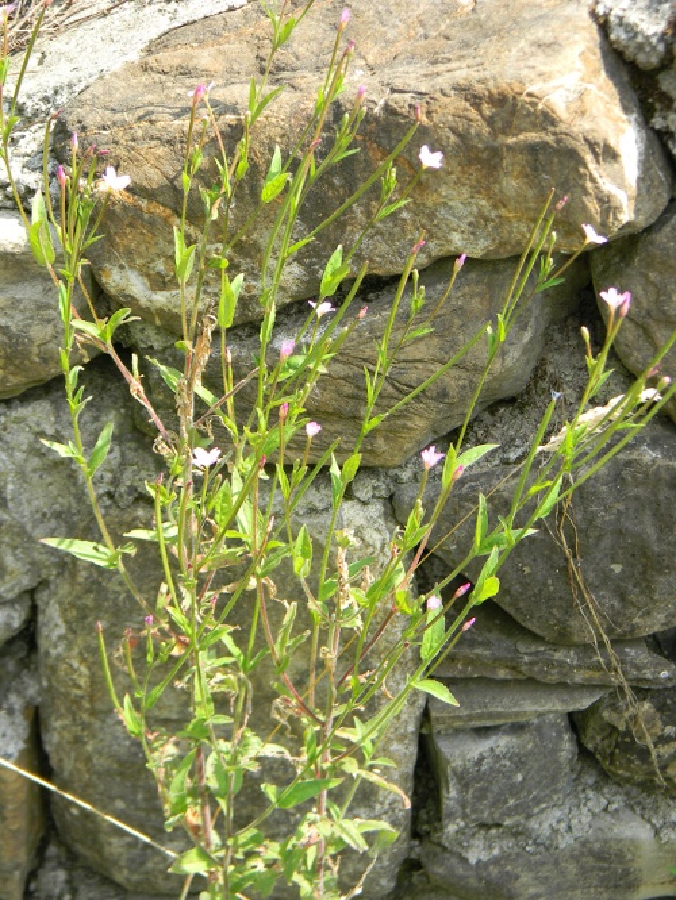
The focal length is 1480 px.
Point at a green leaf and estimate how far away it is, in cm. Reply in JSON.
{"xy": [89, 550], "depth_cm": 59.5}
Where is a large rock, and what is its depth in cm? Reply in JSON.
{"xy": [408, 361], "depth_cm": 66.8}
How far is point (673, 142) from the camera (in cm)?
63.9
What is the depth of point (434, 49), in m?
0.649
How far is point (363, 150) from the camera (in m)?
0.629
